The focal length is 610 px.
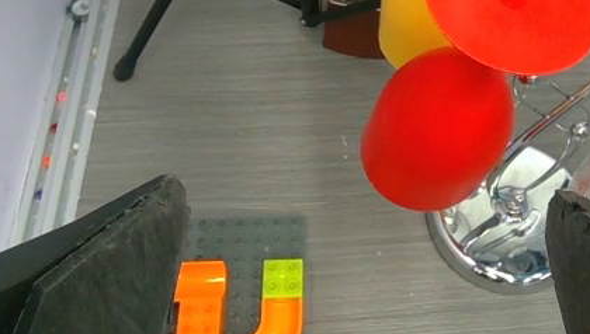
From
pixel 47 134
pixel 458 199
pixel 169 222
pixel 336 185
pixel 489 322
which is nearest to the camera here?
pixel 169 222

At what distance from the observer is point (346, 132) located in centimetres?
60.2

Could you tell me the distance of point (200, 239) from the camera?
1.810 ft

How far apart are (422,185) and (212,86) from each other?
0.356 meters

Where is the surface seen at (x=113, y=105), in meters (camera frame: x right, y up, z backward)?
(-0.179, 0.063, -0.636)

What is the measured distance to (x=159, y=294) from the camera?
13.6 cm

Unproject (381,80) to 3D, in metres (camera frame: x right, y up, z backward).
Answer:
(0.092, 0.091, -0.628)

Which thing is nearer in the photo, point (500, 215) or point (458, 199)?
point (458, 199)

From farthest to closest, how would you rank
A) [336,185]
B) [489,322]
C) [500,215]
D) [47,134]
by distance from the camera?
[47,134]
[336,185]
[500,215]
[489,322]

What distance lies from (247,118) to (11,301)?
53.7 cm

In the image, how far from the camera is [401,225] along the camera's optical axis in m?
0.551

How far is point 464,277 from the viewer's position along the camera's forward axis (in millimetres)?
523

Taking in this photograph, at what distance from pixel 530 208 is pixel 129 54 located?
418 millimetres

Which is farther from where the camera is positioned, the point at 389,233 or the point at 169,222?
the point at 389,233

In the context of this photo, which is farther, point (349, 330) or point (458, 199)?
point (349, 330)

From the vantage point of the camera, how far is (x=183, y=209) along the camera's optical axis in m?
0.153

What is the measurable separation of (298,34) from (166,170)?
0.674 feet

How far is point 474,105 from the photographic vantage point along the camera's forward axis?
28.8 centimetres

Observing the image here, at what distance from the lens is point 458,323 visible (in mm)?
506

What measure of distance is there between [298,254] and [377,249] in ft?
0.229

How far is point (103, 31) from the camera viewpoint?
69.7 centimetres

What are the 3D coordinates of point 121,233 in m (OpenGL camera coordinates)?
(-0.031, -0.012, -0.116)

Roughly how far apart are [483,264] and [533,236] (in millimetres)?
56
